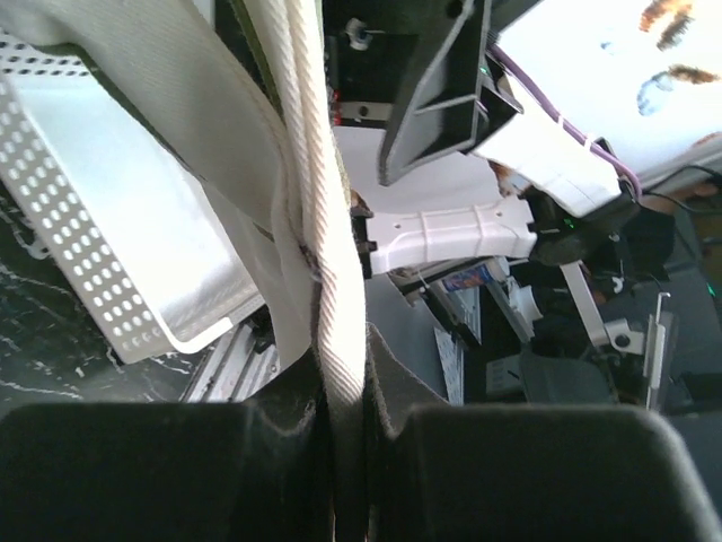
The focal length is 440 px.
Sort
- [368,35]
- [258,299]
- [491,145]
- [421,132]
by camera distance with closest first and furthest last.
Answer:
[421,132] < [368,35] < [491,145] < [258,299]

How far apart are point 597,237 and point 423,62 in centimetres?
39.1

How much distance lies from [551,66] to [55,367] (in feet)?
2.37

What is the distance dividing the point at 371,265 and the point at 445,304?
0.56 metres

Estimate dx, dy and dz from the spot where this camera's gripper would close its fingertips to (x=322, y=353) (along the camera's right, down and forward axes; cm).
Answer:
(-0.6, -0.1, -5.3)

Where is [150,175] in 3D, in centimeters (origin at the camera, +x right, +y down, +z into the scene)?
(-21.0, -10.3, 45.7)

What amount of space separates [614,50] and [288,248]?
0.72m

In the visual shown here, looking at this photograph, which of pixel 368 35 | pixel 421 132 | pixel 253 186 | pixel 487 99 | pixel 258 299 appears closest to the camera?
pixel 253 186

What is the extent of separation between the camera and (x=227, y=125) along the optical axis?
0.13 metres

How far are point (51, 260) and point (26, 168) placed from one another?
0.08m

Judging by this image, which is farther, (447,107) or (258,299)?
(258,299)

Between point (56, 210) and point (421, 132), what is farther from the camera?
point (56, 210)

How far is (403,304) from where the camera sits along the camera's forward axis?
0.90 m

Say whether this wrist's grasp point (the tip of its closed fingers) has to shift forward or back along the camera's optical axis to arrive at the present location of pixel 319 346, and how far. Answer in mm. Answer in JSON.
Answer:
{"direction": "back", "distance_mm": 52}

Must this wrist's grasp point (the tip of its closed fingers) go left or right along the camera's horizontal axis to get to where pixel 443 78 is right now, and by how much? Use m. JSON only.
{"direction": "right", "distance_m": 0.045}

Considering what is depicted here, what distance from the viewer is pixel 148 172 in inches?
18.02

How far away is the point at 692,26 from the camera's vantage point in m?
0.60

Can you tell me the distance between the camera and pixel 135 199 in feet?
1.42

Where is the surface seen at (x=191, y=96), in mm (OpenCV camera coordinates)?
(-48, -53, 131)

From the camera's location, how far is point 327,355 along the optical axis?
0.10 meters

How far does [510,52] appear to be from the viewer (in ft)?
2.11

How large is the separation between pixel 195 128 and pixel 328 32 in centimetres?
14.2

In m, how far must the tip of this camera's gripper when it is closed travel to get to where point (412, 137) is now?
0.09

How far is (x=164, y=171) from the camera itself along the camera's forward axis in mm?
481

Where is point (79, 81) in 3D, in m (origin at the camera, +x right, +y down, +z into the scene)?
(-0.265, -0.188, 0.425)

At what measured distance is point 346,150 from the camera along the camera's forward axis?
80.3 centimetres

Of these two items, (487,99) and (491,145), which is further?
(491,145)
